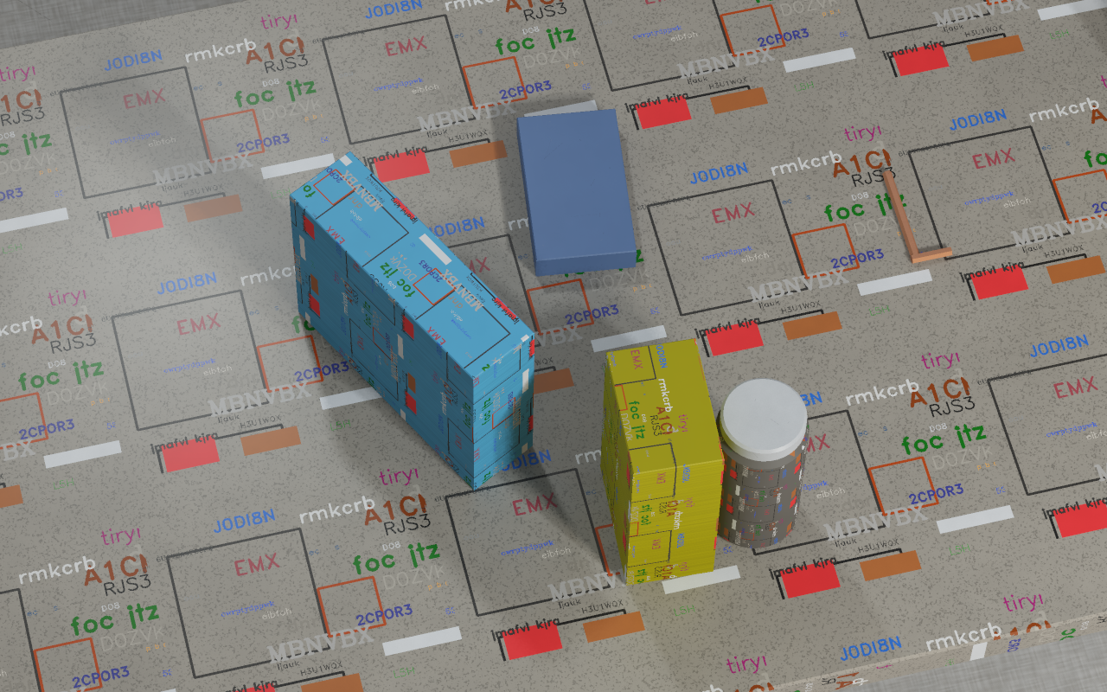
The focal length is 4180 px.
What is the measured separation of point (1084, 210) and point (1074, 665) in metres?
0.681

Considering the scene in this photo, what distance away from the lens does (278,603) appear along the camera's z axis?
117.63 inches

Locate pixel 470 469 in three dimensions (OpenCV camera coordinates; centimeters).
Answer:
(-6.0, 8.9, 301.3)

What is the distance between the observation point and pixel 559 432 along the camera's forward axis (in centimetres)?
306.0

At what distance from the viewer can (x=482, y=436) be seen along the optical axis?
2.974 m

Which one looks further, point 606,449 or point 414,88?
point 414,88

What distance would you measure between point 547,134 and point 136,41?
13.11 inches

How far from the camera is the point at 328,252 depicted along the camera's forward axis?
297.3 cm

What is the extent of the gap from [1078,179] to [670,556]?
1.532ft

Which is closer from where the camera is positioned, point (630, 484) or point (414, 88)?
point (630, 484)

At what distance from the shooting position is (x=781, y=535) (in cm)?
300.5

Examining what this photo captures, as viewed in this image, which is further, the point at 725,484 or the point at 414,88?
the point at 414,88

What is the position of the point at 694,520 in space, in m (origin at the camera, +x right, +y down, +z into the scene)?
(0.099, 0.122, 2.928)

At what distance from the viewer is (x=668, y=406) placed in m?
2.878

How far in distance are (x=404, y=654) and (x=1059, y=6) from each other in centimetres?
75.3

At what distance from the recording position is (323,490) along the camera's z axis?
303.4cm

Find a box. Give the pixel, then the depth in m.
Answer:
(661, 461), 2.856 m

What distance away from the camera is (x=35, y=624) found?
2.977m
